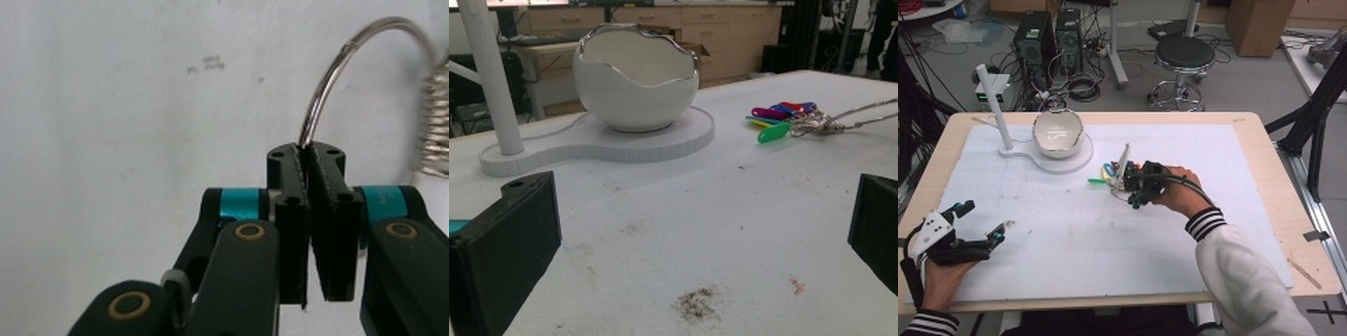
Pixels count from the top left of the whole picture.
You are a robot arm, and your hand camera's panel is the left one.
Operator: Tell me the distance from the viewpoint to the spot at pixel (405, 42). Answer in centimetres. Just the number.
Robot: 15.0
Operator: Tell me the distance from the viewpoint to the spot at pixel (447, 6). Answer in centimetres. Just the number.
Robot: 14.8
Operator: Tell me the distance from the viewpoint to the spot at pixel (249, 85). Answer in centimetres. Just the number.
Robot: 15.2
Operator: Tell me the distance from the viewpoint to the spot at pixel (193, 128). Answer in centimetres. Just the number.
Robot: 15.4
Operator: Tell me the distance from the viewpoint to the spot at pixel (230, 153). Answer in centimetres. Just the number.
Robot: 15.5
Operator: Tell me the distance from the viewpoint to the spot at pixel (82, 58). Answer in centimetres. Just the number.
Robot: 15.3
